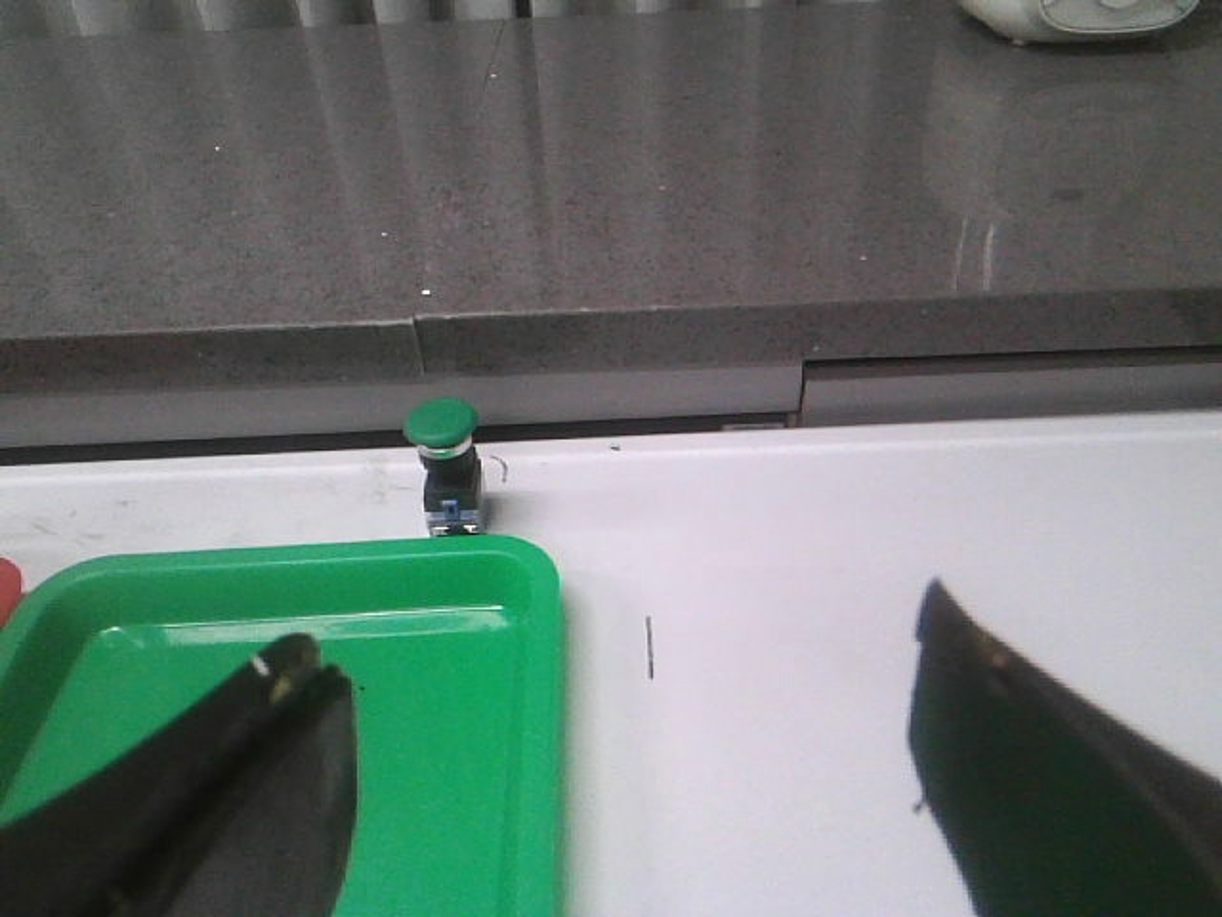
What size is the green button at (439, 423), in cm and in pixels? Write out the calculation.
Actual size ~ 3.6 cm
Edge pixels: (407, 423), (476, 423)
Size in pixels = 476 - 407 = 69 px
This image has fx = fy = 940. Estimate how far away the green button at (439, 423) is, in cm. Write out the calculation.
Depth = focal length * actual size / size in pixels = 940 * 3.6 / 69 = 49.0 cm
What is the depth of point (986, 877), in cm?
9.7
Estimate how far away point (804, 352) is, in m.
0.549
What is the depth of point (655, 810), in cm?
39.2
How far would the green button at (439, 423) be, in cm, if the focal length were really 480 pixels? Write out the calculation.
Depth = focal length * actual size / size in pixels = 480 * 3.6 / 69 = 25.0 cm
